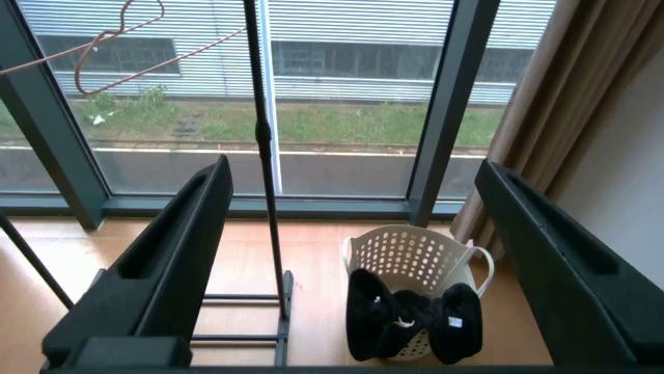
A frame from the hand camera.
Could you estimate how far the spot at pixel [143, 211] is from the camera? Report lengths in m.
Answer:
The camera is separated from the spot at pixel [143, 211] by 1.554m.
